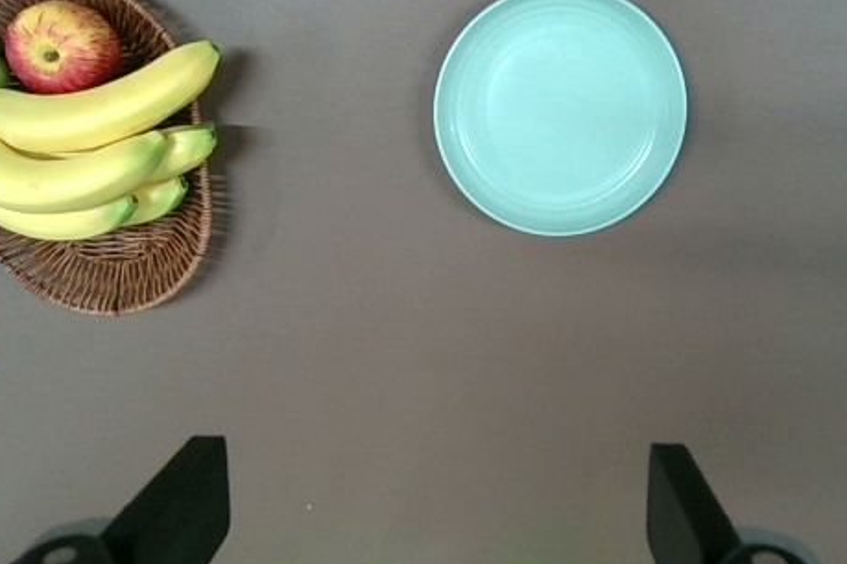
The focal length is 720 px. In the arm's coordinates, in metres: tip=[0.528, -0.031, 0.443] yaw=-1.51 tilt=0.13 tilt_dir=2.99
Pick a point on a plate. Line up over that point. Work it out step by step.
Plate: pixel (563, 107)
Where the gripper would land: (485, 175)
Error right in the image ≈ 0.064 m
Error up in the image ≈ 0.054 m
Image right, in the arm's axes = (cos(yaw), sin(yaw)) = (cos(-1.51), sin(-1.51)) = (0.061, -0.998)
Image up, in the arm's axes = (-sin(yaw), cos(yaw)) = (0.998, 0.061)
Move = error right · image right + error up · image up = 0.064 · (0.061, -0.998) + 0.054 · (0.998, 0.061) = (0.058, -0.061) m
Target = tip + move = (0.528, -0.031) + (0.058, -0.061) = (0.586, -0.092) m
Length of the move = √(0.058² + (-0.061)²) = 0.084 m
Lined up before the move (within 0.02 m)? 0.084 ≥ 0.02, so no
